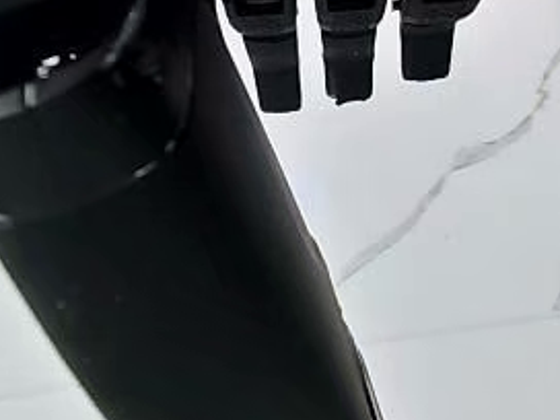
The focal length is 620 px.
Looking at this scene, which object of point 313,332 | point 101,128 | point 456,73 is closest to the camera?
point 101,128

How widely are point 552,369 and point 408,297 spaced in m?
0.140

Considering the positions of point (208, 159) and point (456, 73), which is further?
point (456, 73)

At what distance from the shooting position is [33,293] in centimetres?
6.9

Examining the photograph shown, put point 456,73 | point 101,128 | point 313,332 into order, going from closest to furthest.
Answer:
point 101,128
point 313,332
point 456,73

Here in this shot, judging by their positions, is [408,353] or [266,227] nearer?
[266,227]

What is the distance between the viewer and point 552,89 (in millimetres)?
549

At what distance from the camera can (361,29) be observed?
5.73 inches

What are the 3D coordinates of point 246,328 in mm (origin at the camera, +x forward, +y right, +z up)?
(74, -4, -14)

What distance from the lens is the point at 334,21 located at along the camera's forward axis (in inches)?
5.45

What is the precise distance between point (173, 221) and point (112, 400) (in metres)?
0.026

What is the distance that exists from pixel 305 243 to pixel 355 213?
0.515 metres

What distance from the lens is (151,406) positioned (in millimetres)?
78

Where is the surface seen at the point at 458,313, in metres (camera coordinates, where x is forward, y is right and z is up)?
(0.593, 0.164, -0.094)

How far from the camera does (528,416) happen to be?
59.7cm

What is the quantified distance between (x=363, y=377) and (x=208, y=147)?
0.161ft

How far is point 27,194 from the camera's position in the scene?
0.062m

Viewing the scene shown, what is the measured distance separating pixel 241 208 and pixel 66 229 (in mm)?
19

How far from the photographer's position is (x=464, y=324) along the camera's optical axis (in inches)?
23.35

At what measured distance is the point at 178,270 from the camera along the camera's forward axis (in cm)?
6.9

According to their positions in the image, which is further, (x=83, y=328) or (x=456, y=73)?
(x=456, y=73)

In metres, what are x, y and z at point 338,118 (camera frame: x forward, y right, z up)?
(0.581, 0.055, 0.088)

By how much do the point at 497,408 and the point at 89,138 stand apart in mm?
612
